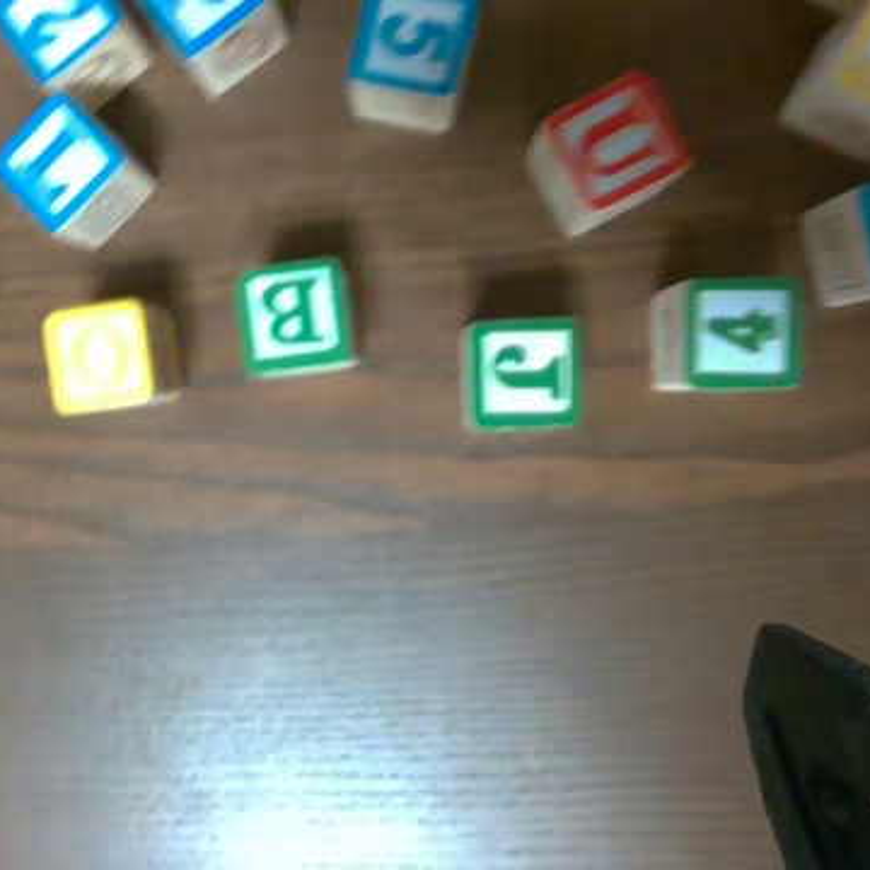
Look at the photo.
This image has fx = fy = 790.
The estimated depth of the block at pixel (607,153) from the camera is 0.211 meters.
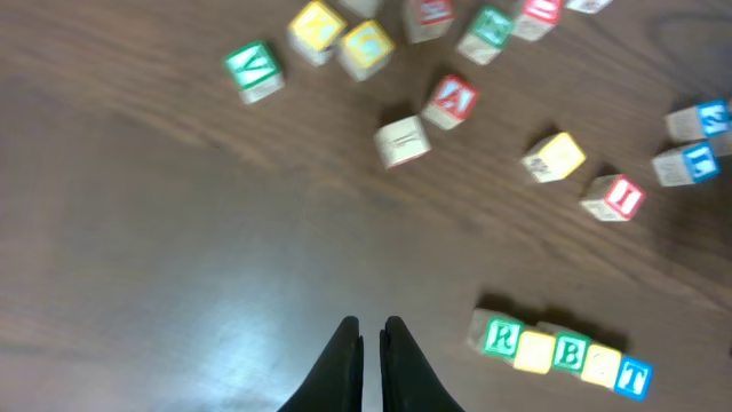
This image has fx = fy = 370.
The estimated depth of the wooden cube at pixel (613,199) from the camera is 0.311 meters.
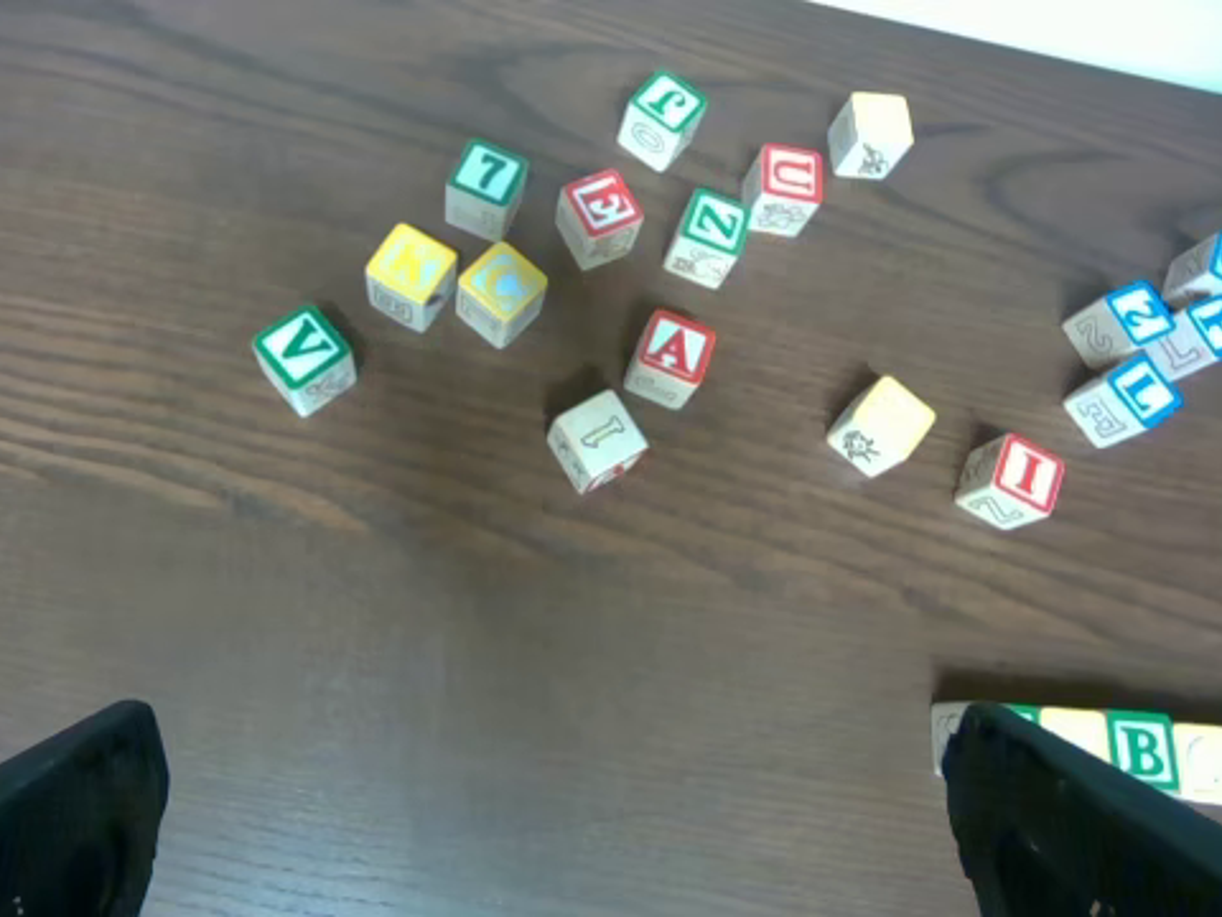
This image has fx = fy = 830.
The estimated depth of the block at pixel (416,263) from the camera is 0.358 meters.
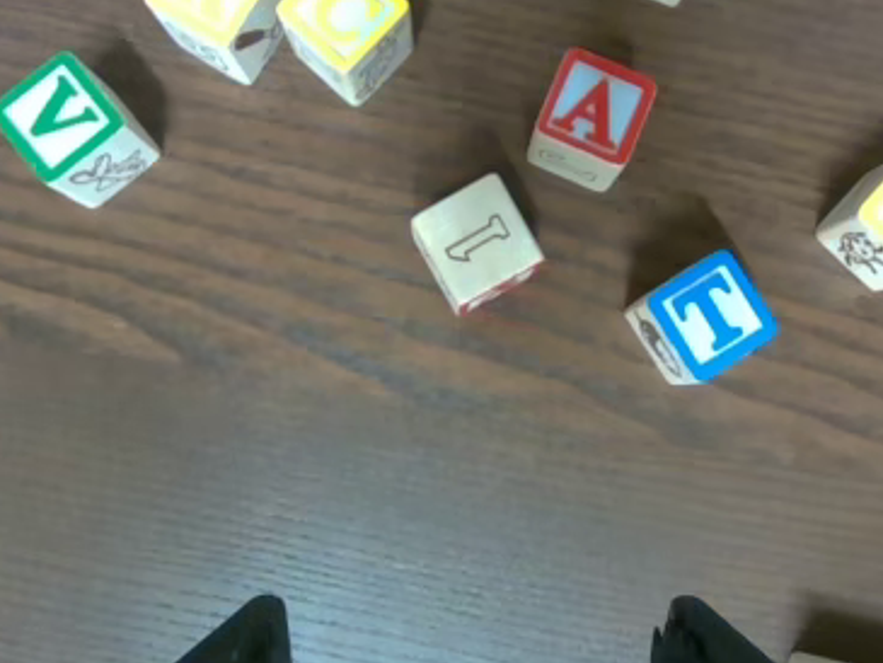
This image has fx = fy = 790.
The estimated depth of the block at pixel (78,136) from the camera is 0.230 meters.
